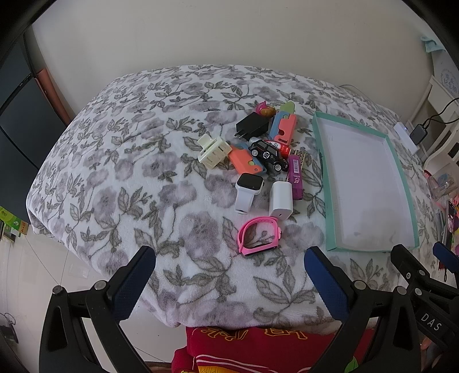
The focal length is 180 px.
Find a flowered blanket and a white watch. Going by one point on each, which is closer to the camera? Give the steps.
Flowered blanket: at (121, 183), depth: about 29.4 cm
White watch: at (246, 192), depth: about 22.4 cm
Compare the depths: 22.4 < 29.4
Closer to the camera: white watch
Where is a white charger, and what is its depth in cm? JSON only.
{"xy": [281, 199], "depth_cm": 22.5}
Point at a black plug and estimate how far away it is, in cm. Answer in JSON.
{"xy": [252, 126], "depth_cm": 30.9}
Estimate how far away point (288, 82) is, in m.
0.435
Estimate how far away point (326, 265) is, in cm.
8.4
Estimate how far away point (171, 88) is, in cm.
44.3
